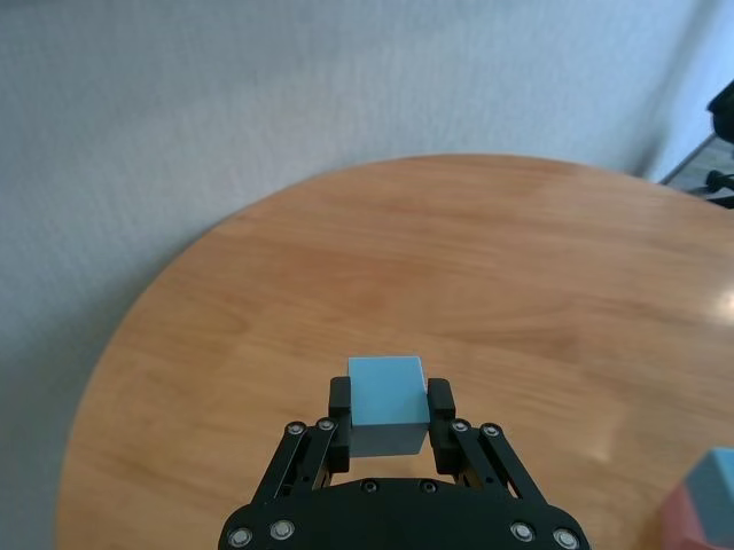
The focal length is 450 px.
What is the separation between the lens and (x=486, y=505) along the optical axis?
10.3cm

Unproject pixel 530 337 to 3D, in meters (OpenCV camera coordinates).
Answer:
(0.124, 0.042, 0.330)

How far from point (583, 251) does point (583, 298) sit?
64 millimetres

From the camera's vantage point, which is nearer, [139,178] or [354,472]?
[354,472]

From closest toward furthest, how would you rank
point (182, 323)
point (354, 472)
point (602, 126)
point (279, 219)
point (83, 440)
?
point (354, 472), point (83, 440), point (182, 323), point (279, 219), point (602, 126)

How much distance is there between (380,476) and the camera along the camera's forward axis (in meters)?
0.258

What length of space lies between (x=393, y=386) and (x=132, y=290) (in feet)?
1.178

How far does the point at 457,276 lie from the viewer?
0.386 meters

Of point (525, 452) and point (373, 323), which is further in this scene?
point (373, 323)

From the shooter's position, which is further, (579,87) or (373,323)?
(579,87)

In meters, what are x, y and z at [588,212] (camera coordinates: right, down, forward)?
(0.226, -0.067, 0.445)

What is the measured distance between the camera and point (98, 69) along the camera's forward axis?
1.114ft

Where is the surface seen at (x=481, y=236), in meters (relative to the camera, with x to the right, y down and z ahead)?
(0.113, -0.041, 0.427)

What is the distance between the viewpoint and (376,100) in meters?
0.554

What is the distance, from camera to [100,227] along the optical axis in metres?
0.395

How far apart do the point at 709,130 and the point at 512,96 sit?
6.300 ft

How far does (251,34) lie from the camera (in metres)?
0.409

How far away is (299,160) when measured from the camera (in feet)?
1.688

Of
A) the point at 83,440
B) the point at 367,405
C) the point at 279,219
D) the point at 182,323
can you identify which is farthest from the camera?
the point at 279,219

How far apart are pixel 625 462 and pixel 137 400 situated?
1.023ft

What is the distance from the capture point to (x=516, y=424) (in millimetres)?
278

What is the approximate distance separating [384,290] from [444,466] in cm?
23.7

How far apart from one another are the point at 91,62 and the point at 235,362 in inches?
9.85
